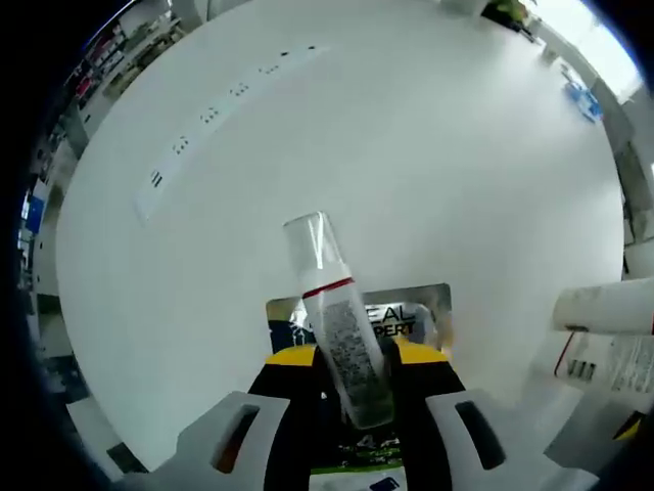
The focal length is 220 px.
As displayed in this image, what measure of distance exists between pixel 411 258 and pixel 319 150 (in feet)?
0.33

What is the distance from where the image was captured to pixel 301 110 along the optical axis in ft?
0.50

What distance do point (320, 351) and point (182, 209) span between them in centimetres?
15.5

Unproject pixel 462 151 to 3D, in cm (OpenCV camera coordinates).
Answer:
(9.5, -8.4, 14.9)

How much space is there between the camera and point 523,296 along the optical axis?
0.13 meters

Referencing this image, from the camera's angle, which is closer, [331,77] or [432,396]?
[432,396]

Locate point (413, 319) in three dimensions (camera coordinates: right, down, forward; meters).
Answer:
(0.041, 0.042, 0.128)

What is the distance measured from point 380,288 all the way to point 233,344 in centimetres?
10.8

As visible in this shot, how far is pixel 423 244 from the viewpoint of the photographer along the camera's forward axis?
0.14m

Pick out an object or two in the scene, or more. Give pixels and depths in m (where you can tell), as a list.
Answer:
- table (429, 153): 0.147 m
- sachet (399, 319): 0.128 m
- clear vial (337, 327)

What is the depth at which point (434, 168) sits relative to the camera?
14.5 centimetres

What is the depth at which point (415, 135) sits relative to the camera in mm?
150

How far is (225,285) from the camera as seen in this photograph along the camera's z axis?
5.16 inches

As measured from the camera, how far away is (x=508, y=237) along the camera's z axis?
5.47 inches

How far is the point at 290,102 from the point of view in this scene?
15.4 centimetres

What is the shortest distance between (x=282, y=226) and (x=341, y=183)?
0.05 metres

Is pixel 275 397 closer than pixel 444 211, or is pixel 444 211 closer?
pixel 275 397

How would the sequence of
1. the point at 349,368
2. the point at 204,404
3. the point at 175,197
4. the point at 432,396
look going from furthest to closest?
the point at 175,197 > the point at 204,404 > the point at 349,368 > the point at 432,396
